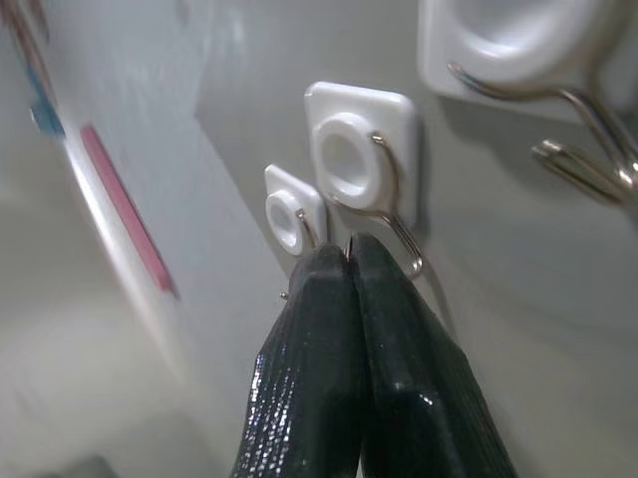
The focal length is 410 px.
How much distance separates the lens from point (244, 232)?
9.46 inches

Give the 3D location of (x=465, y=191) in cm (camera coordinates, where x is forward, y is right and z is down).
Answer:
(9.3, 3.4, -1.0)

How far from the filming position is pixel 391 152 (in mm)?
103

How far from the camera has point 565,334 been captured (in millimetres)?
88

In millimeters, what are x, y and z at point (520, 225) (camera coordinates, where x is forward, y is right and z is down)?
(84, 42, -2)

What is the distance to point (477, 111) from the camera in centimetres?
8.1

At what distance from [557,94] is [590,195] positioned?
0.060ft

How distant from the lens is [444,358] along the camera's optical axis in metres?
0.062

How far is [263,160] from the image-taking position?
18.3 cm

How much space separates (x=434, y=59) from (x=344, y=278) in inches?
1.93

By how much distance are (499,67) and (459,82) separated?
0.036 feet

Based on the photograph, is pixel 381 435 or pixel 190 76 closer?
pixel 381 435

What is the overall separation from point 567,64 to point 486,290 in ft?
0.187

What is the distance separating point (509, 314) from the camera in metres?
0.099

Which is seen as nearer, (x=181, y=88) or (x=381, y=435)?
(x=381, y=435)

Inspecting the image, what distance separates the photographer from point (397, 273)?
8.0 centimetres

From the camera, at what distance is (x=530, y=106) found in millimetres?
70

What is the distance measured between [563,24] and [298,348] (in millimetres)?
62

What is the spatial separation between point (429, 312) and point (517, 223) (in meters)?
0.031

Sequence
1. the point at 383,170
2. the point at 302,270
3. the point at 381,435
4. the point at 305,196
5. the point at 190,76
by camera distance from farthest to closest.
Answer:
the point at 190,76 → the point at 305,196 → the point at 383,170 → the point at 302,270 → the point at 381,435

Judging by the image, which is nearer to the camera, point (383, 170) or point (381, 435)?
point (381, 435)

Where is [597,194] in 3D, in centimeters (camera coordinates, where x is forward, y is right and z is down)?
(6.7, 4.7, -0.7)

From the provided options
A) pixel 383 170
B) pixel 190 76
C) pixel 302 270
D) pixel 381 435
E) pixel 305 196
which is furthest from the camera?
pixel 190 76
